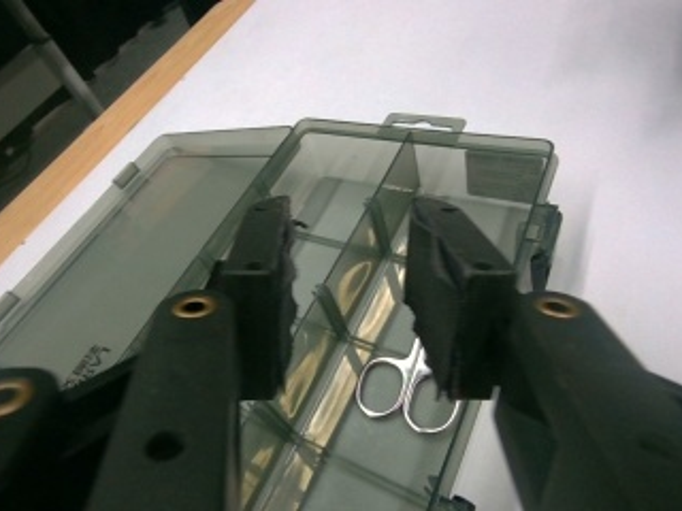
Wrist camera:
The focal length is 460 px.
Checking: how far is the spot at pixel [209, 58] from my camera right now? 43.1 cm
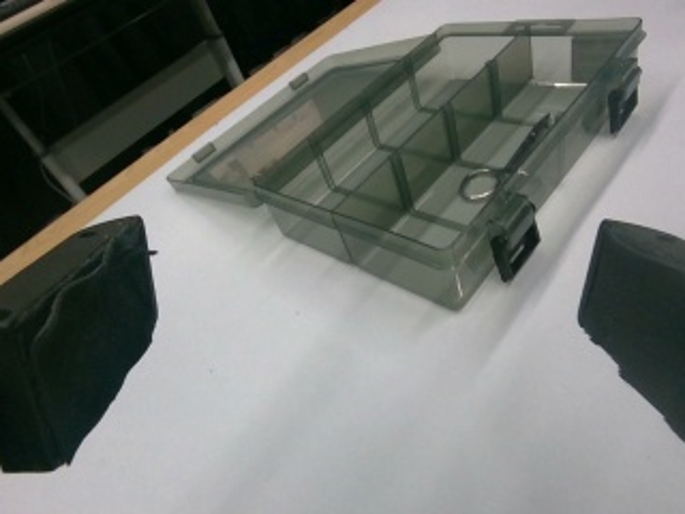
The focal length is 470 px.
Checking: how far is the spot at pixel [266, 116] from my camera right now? 41.5 cm
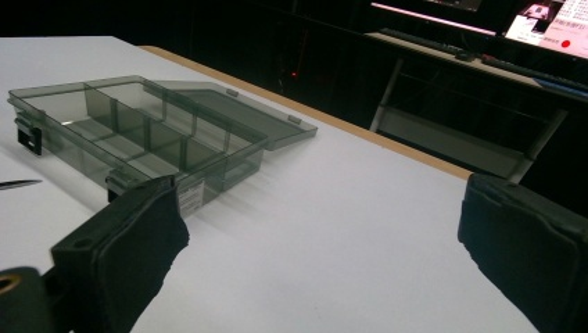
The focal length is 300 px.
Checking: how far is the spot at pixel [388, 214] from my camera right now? 31.0 cm
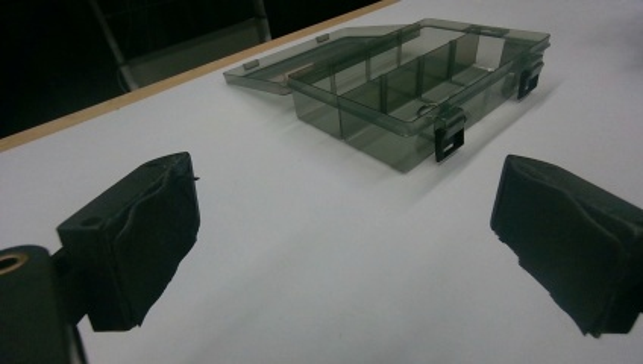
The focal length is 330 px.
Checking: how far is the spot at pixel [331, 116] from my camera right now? 26.2 cm
